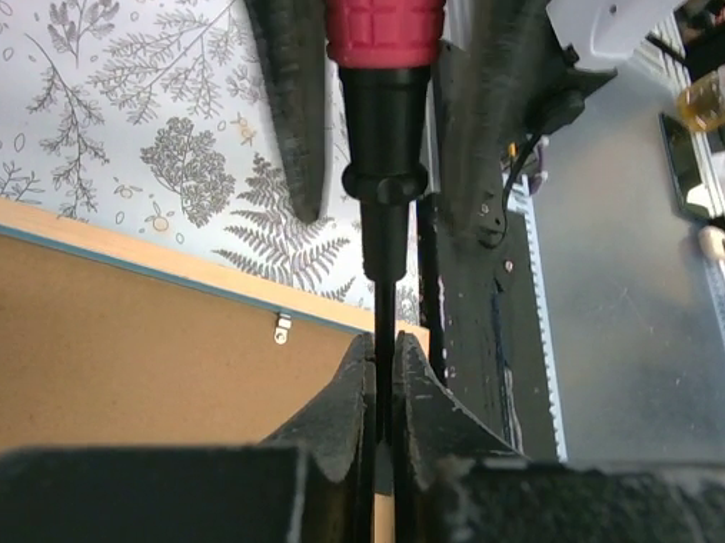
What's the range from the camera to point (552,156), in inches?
roughly 23.7 in

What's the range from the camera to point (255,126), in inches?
roughly 15.8 in

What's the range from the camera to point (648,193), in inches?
roughly 27.6 in

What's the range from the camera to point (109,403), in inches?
roughly 11.3 in

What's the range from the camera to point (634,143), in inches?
roughly 28.5 in

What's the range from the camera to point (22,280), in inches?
roughly 11.2 in

